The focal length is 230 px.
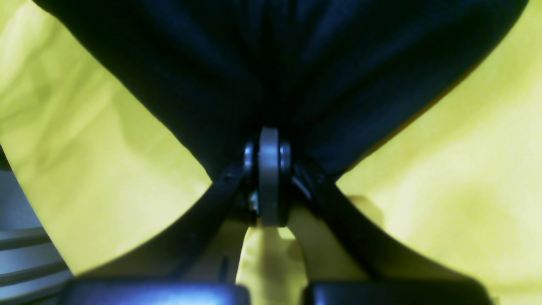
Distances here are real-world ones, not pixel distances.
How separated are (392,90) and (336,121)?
30mm

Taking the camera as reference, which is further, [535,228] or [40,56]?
[40,56]

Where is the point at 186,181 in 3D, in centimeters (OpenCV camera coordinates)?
(-5.3, 1.8, 14.3)

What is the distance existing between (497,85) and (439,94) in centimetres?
3.1

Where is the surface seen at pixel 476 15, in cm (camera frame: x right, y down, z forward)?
(9.0, -6.0, 10.1)

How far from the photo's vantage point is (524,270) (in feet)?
0.34

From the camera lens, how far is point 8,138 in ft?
0.58

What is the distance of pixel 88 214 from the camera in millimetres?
156

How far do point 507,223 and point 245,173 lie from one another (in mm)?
125

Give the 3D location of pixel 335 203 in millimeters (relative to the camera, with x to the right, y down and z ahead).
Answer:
(19, 15, 70)

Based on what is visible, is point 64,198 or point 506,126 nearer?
point 506,126

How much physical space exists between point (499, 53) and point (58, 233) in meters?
0.28

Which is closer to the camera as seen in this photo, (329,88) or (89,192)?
(329,88)

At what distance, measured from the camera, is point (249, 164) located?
0.09 meters

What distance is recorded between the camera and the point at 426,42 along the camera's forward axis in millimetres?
105

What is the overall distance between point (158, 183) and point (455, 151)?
167 millimetres

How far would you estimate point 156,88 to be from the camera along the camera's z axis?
13.7 cm

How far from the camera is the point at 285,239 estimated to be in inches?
5.10

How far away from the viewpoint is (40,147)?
168mm

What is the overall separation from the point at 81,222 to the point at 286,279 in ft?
0.47

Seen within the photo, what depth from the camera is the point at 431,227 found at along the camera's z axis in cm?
11.4
